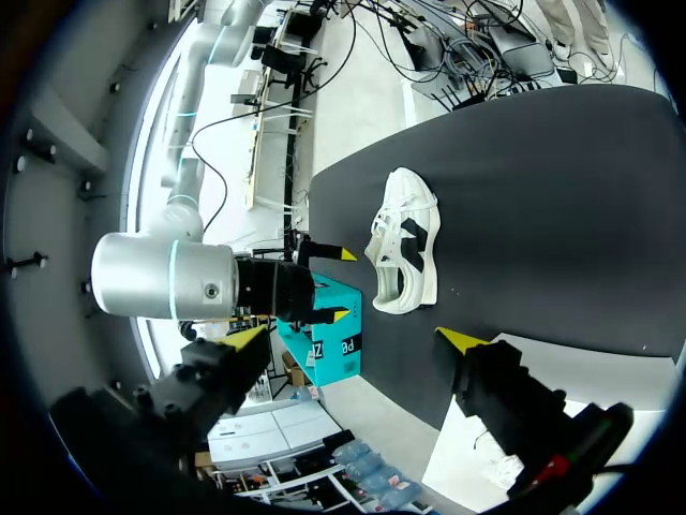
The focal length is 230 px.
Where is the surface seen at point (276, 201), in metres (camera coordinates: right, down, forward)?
(-1.110, -0.786, 3.295)

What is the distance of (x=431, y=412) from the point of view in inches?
16.17

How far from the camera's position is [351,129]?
1.997m

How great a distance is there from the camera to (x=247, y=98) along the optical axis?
2.425 m

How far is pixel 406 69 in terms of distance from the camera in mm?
869

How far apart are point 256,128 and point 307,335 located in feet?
9.415

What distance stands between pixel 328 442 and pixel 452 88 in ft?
11.523

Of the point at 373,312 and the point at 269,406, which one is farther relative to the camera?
the point at 269,406

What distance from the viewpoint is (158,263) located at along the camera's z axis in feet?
0.574

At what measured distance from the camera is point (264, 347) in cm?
9.3

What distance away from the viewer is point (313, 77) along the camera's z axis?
2.708 m

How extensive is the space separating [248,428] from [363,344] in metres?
3.032

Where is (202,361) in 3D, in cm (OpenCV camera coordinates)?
(-5.2, 3.9, 6.1)

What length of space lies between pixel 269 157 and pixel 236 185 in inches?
27.30

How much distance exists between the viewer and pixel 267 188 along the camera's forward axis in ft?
10.493

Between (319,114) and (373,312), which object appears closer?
(373,312)

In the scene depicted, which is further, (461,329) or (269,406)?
(269,406)
